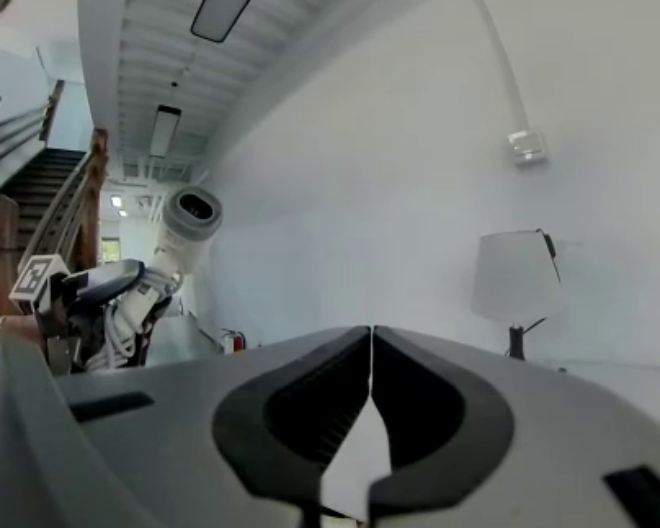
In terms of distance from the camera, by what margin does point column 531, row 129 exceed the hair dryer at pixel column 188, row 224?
6.5 inches
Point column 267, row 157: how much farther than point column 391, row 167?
33.6 inches
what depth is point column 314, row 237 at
50.7 inches
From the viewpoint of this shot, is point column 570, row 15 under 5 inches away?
Nope
